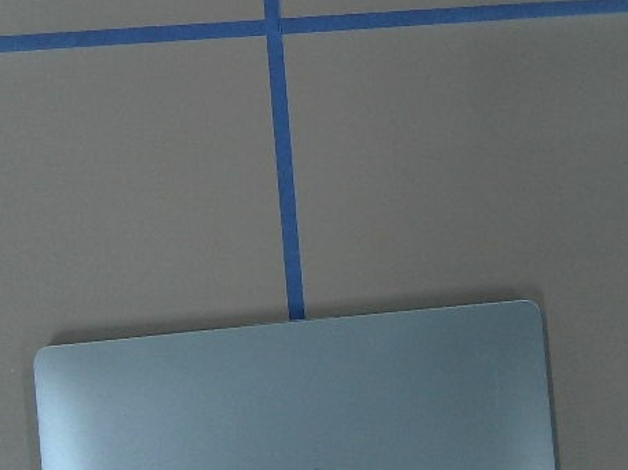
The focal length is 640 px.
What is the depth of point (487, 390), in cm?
38.5
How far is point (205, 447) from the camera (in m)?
0.38
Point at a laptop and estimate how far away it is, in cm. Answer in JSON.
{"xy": [393, 419], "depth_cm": 38.2}
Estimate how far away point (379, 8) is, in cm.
39.5
